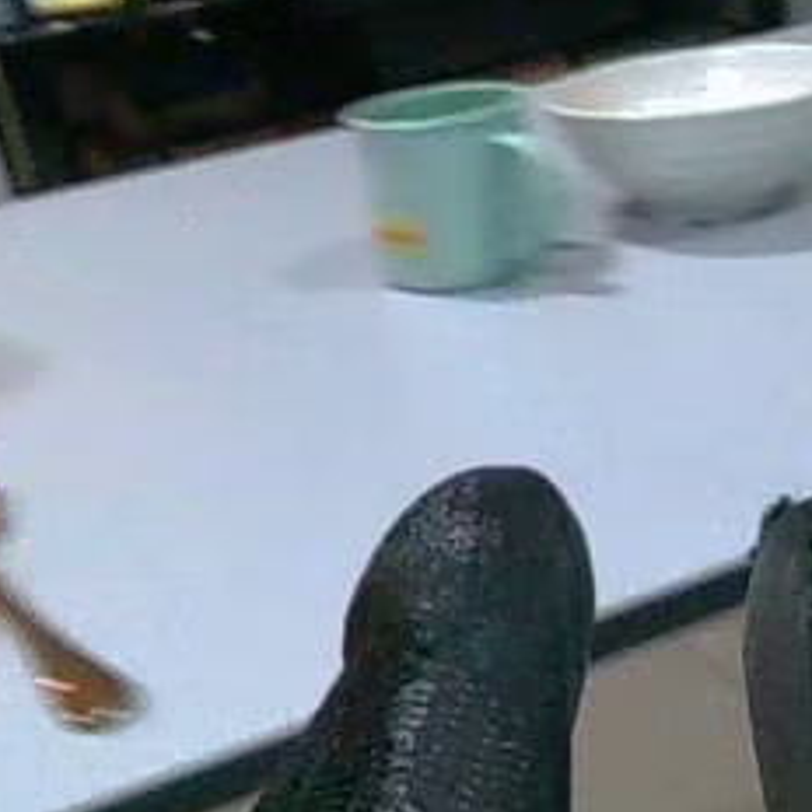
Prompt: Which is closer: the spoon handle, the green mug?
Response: The spoon handle.

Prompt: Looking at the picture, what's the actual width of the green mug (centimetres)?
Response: ~8.1 cm.

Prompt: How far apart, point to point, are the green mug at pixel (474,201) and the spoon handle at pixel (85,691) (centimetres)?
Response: ~30.8 cm.

